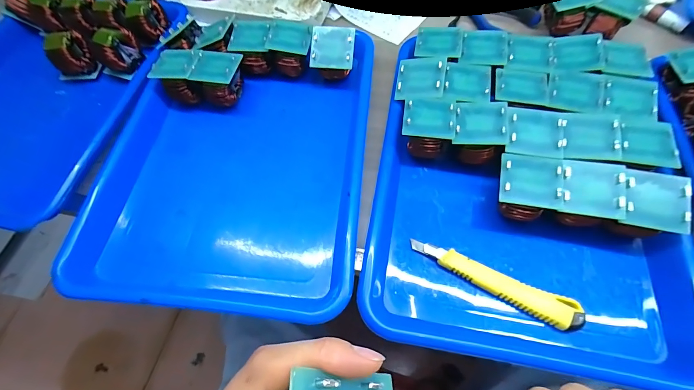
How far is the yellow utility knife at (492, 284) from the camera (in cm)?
26.8
